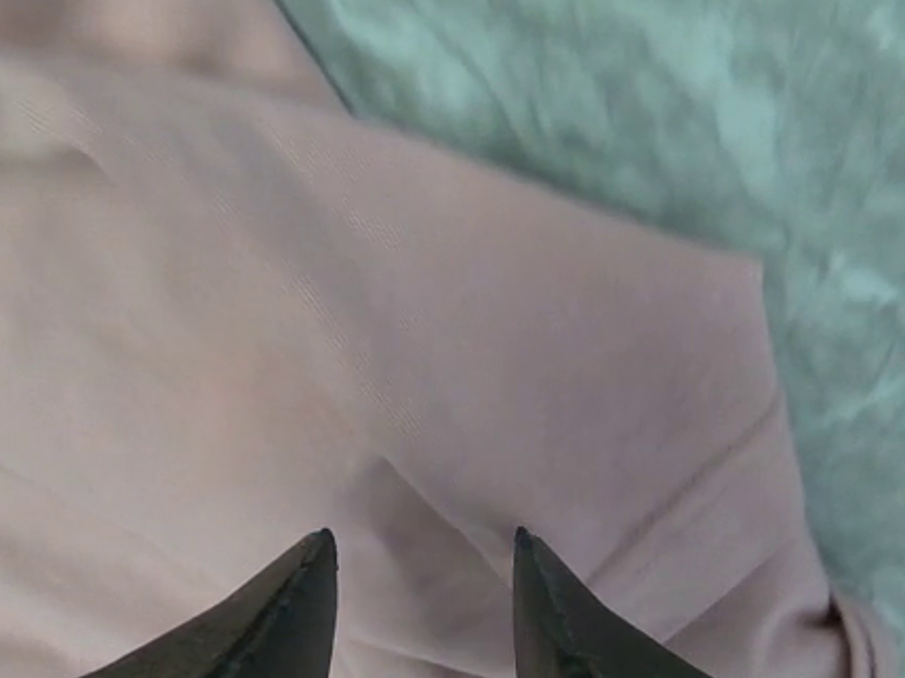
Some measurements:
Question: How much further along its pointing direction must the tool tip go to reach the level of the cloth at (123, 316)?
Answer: 0.042 metres

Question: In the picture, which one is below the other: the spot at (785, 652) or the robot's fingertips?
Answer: the spot at (785, 652)

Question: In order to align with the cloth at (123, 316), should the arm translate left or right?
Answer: left

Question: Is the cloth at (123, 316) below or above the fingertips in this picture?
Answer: above

